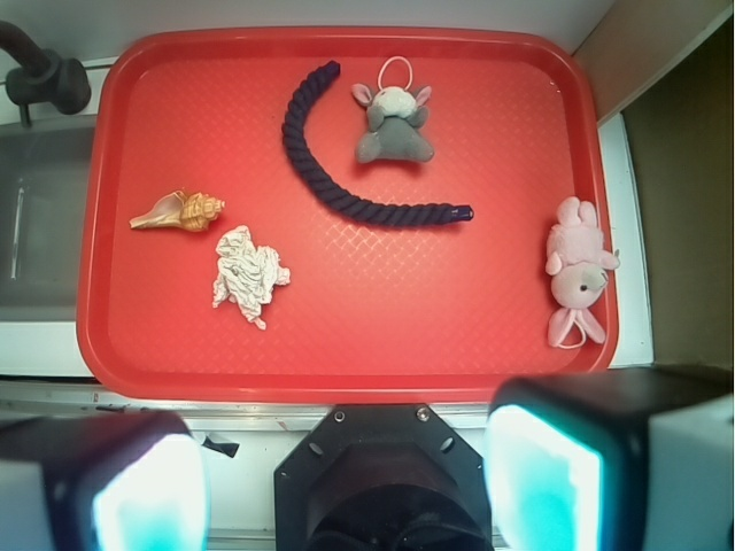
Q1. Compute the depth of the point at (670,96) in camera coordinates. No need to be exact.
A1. Around 27 centimeters.

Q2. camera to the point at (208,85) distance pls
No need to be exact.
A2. It's about 30 centimeters away.

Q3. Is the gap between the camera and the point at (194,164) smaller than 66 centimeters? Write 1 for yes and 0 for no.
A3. 1

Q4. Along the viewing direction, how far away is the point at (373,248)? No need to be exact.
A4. It's about 29 centimeters away.

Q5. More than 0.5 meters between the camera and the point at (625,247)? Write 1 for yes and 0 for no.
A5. 0

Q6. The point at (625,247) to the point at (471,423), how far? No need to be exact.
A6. Roughly 19 centimeters.

